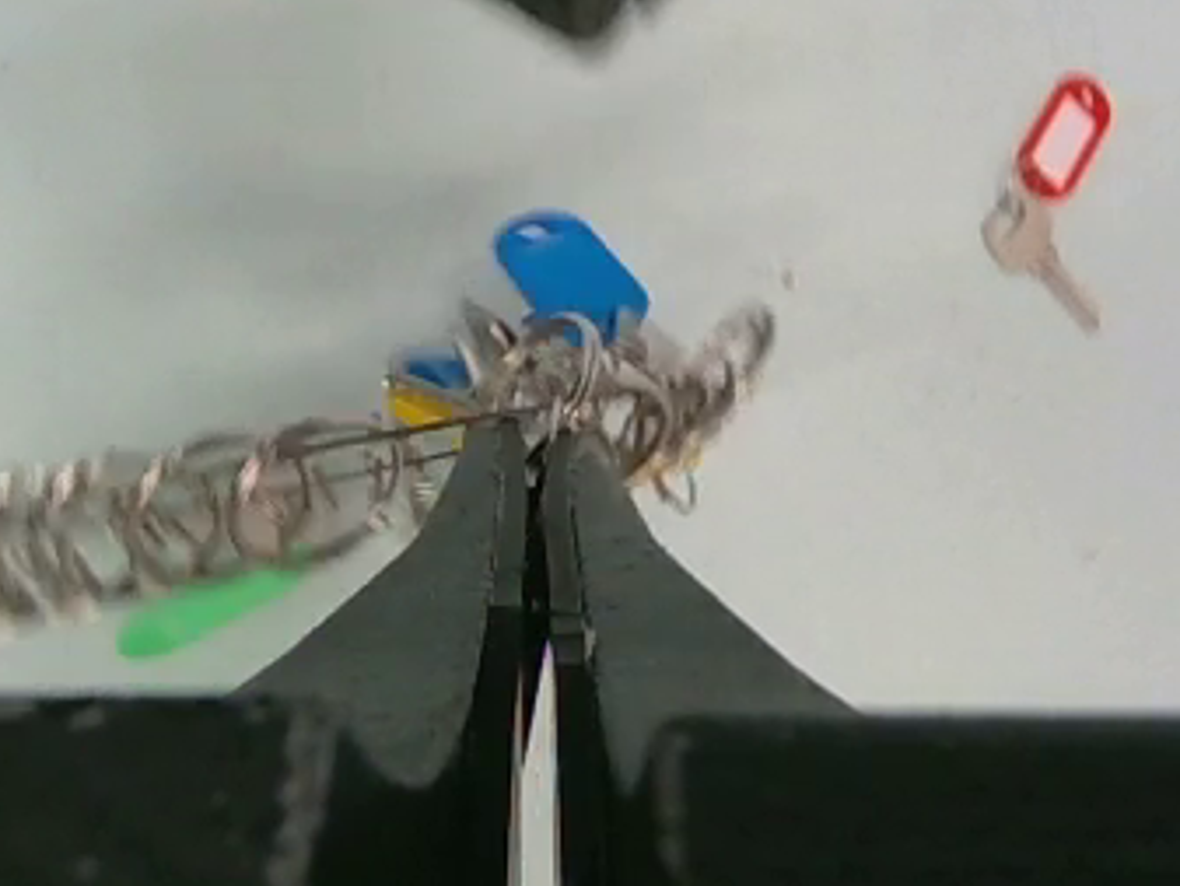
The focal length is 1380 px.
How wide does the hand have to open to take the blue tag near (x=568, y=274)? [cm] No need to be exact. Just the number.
4
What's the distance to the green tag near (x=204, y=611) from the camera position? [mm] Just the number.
326
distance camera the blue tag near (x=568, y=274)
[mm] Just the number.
371
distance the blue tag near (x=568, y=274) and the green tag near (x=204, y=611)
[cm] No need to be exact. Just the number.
13
